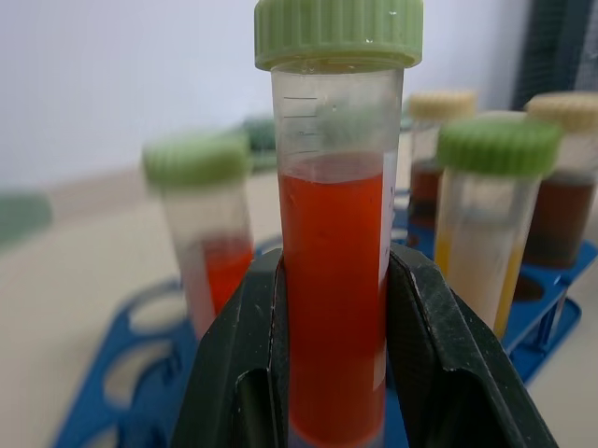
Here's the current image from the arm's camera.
Q: Depth-wise, which is further back, the point at (149,376) or the point at (294,413)?
A: the point at (149,376)
Q: Tell me which of the point at (537,313) and the point at (409,295) sits nearer to the lens.
A: the point at (409,295)
Q: Next: the point at (325,384) or the point at (429,332), which is closer to the camera?
A: the point at (429,332)
